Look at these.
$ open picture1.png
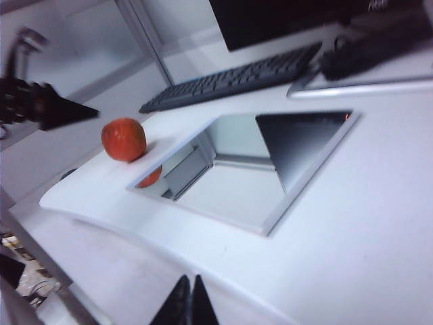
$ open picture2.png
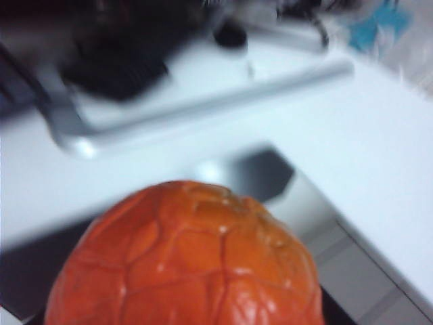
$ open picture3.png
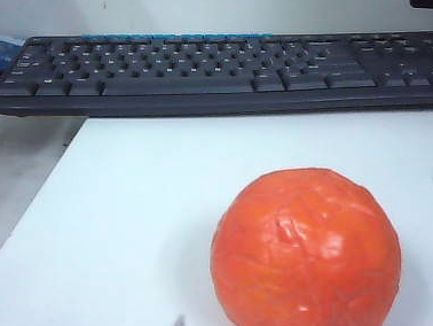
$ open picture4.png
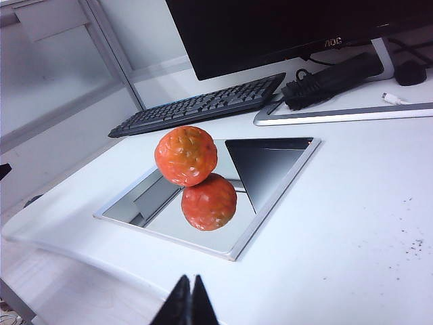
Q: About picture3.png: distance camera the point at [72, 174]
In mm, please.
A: Approx. 321 mm
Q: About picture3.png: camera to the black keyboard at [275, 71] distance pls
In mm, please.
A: Approx. 407 mm
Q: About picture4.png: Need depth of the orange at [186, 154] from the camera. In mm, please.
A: Approx. 347 mm
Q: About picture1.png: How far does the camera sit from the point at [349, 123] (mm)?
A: Approx. 342 mm
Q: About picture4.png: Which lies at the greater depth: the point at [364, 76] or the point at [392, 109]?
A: The point at [364, 76]
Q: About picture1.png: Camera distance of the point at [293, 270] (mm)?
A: Approx. 215 mm
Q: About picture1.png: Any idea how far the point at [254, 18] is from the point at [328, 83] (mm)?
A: Approx. 160 mm
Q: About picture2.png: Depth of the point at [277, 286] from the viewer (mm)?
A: Approx. 64 mm
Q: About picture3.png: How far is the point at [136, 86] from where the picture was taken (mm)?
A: Approx. 383 mm
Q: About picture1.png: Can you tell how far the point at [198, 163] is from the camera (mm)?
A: Approx. 417 mm
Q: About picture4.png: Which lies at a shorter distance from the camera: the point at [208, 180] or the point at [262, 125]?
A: The point at [208, 180]
